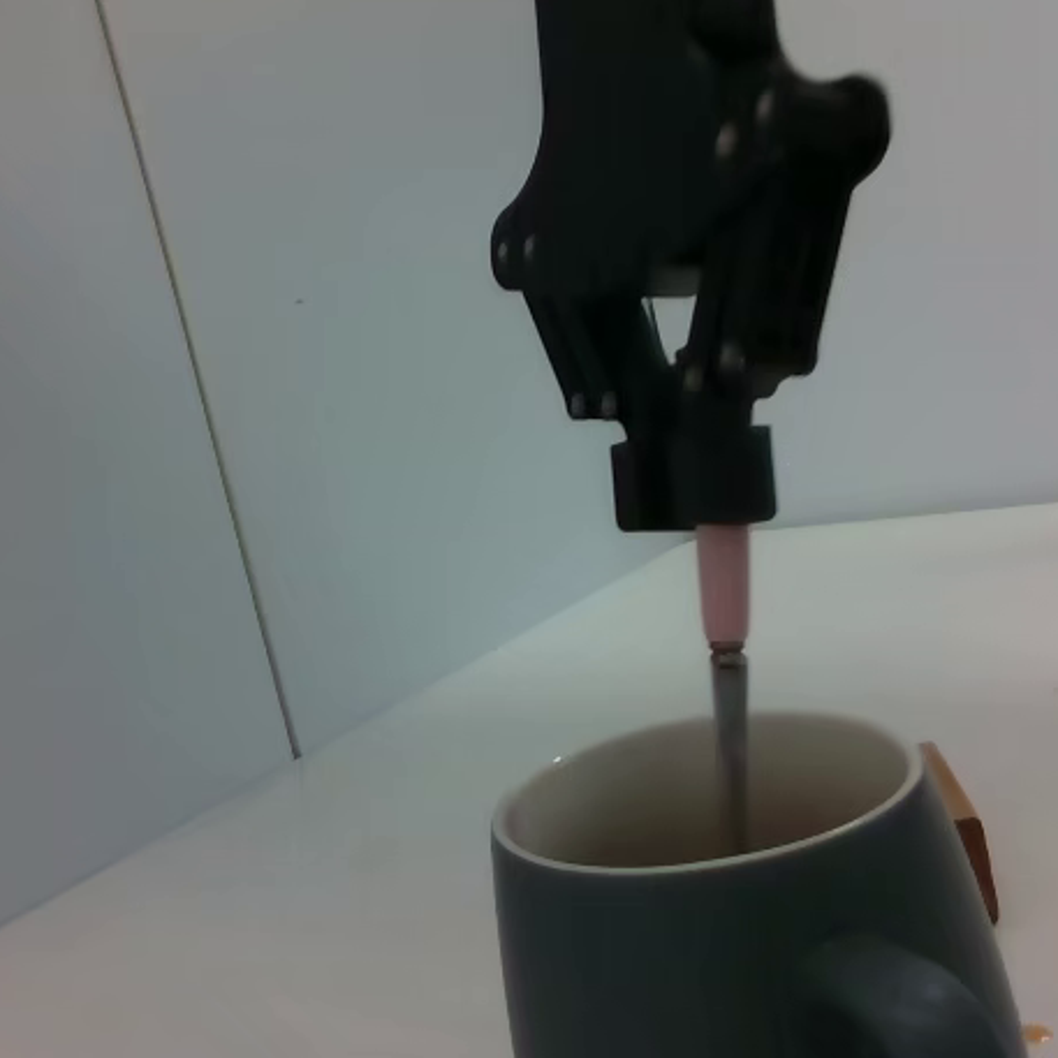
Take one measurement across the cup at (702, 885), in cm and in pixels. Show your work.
True size ≈ 7.8 cm
Opposite edges: (496, 885), (975, 885)
Apparent size = 975 - 496 = 479 px
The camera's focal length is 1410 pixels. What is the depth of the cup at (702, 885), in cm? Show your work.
Distance = focal length · true size / apparent size = 1410 · 7.8 / 479 = 23.0 cm
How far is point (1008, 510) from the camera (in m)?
0.787
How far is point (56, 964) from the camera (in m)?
0.495
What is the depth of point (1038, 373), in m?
0.769
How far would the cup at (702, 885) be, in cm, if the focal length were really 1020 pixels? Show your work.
Distance = focal length · true size / apparent size = 1020 · 7.8 / 479 = 16.6 cm
